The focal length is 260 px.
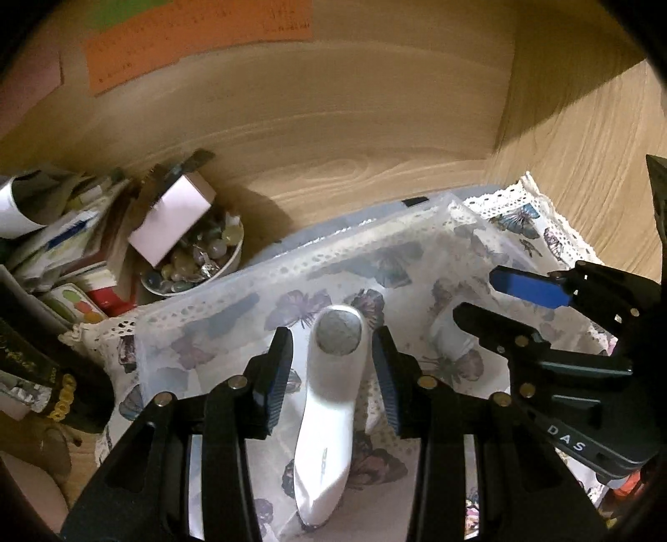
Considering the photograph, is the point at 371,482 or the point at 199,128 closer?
the point at 371,482

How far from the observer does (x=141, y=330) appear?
114 mm

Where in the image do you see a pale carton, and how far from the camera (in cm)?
(174,216), 16.3 cm

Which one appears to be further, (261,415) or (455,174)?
(455,174)

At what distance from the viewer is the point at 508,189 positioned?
0.314 meters

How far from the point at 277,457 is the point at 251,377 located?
0.099 m

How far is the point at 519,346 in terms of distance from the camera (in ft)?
0.288

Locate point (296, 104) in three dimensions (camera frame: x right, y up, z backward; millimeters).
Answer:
(-35, 158, -208)

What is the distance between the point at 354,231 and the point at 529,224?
27.1 centimetres

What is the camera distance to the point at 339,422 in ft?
0.418

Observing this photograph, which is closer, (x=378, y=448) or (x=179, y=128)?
(x=378, y=448)

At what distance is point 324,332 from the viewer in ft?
0.518

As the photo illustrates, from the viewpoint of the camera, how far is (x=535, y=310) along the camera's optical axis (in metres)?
0.205

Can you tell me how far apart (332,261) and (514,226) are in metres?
0.267

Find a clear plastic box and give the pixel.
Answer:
(292, 258)

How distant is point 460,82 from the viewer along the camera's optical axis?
9.33 inches

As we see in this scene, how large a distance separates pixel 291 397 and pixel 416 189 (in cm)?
31.7

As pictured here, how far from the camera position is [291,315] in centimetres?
20.7

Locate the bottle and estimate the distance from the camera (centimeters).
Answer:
(448,340), 17.0 centimeters

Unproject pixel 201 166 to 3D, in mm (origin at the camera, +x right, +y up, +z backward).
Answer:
(-126, 99, -209)
